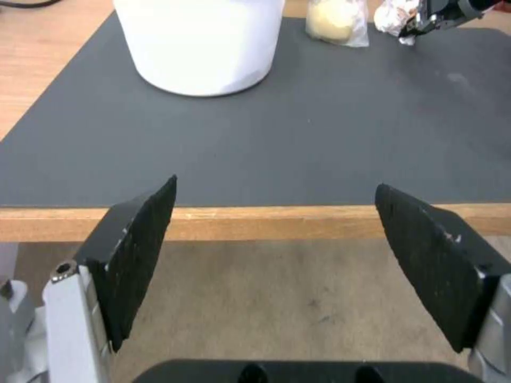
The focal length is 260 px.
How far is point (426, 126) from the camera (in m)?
0.306
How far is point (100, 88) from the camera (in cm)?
31.1
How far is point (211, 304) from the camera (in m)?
1.045
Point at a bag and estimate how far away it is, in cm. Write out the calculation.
Location: (338, 22)
Endpoints: (305, 23), (367, 23)
Size in pixels = 367 - 305 = 62 px
Physical size: about 9.8 cm
Distance = focal length * physical size / size in pixels = 260 * 9.8 / 62 = 41.1 cm
